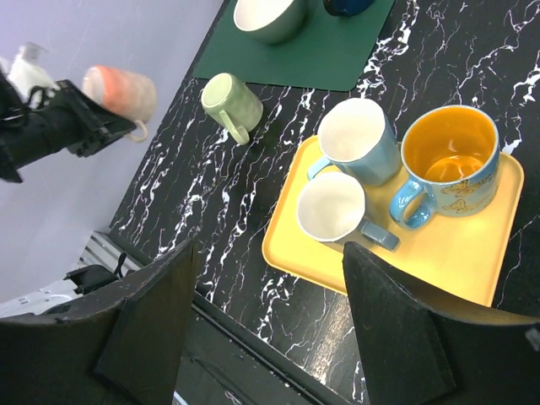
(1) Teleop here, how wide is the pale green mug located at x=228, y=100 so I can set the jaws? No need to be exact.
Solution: Close to 12 cm.
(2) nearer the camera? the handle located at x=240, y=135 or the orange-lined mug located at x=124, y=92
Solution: Should be the orange-lined mug.
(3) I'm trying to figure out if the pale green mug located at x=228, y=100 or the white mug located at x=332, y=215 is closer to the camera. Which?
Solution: the white mug
